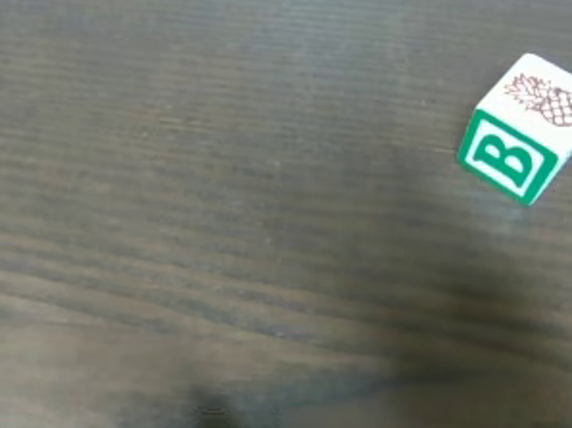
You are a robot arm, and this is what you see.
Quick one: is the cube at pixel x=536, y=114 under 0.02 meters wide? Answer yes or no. no
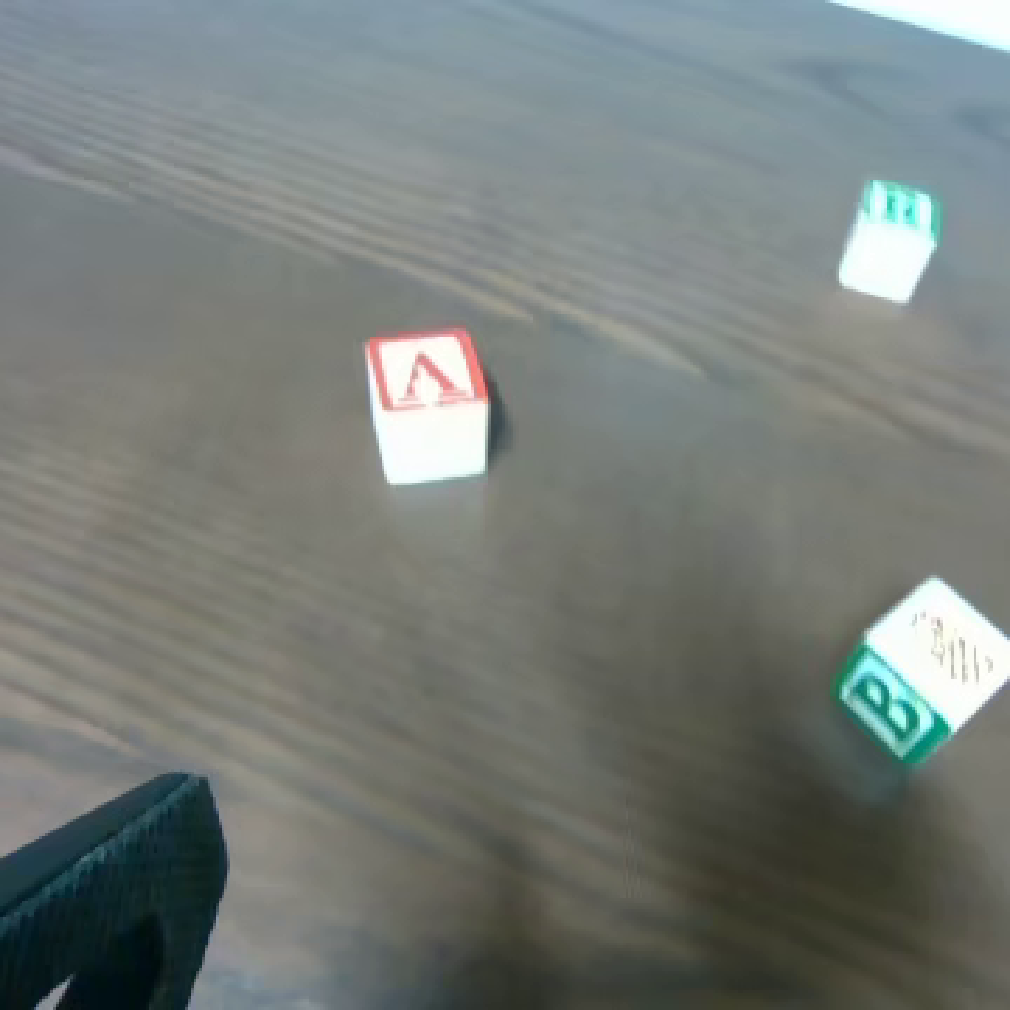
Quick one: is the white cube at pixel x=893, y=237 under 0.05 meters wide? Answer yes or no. yes
